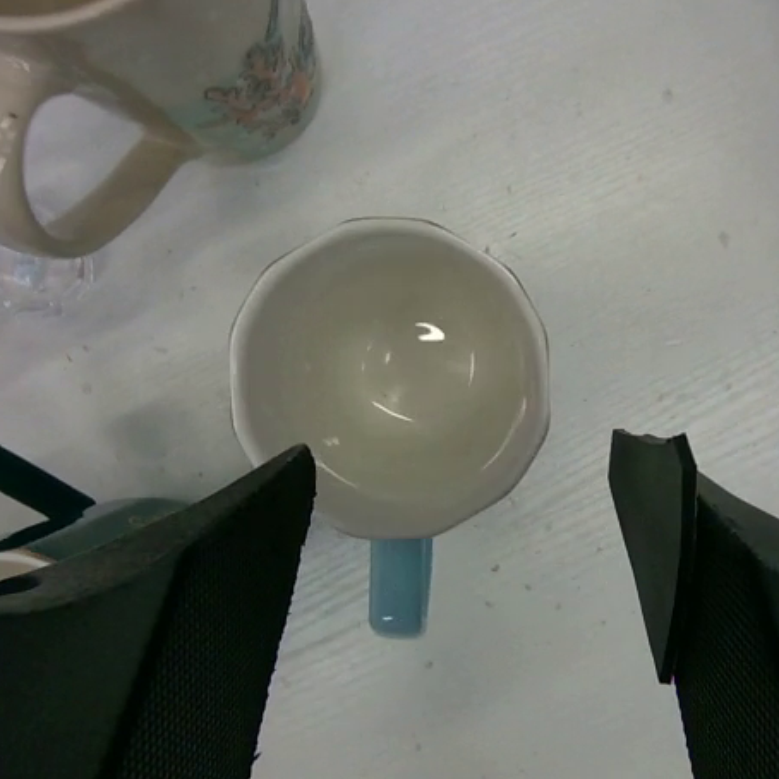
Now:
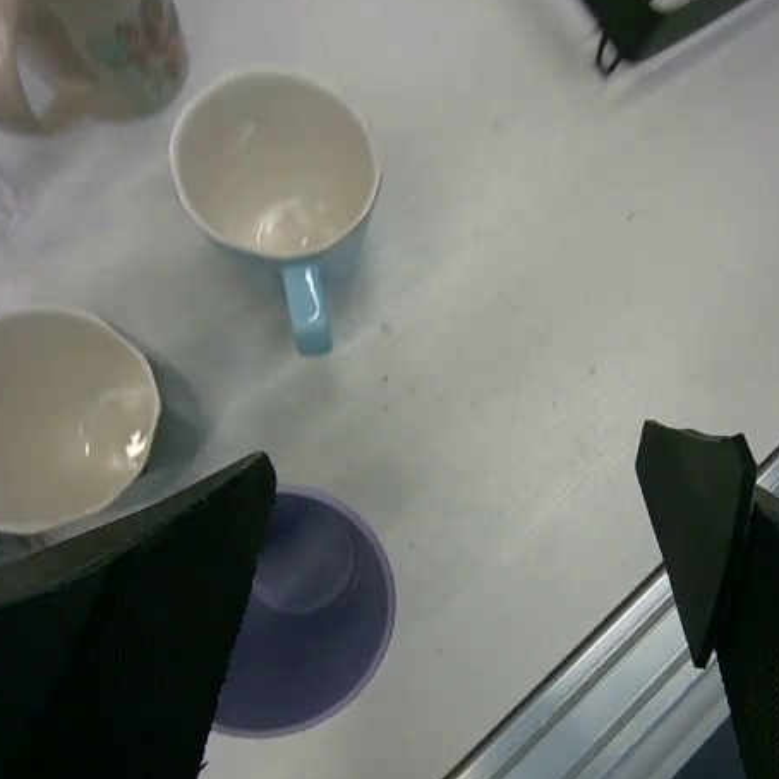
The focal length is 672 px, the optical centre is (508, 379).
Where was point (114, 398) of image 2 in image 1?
hidden
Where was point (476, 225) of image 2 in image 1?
[662, 380]
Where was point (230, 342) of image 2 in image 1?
hidden
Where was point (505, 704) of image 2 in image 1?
out of view
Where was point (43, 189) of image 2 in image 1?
[116, 242]
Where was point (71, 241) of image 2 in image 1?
[139, 316]
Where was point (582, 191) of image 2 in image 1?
out of view
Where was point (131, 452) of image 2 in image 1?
hidden
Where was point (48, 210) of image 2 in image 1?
[118, 270]
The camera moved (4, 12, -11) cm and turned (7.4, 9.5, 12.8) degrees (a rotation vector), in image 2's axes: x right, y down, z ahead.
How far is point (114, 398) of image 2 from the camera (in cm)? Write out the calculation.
Match in image 1: hidden, so can't triangulate
Estimated depth ≈ 34.3 cm
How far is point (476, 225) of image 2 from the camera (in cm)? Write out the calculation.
Match in image 1: (662, 380)
Lens distortion: small
With the camera's turn undone = (662, 380) rotated by (-7.4, -9.5, -12.8) degrees = (555, 444)
Parallax in y = 444 - 225 = 219 px
Pixels from centre = 444 - 379 = 65 px
Depth = (focal length · move down - pixels from centre · move ahead) / parallax = (672 · 12 - 65 · (-11)) / 219 = (8064 - (-715)) / 219 = 8779 / 219 = 40.1 cm
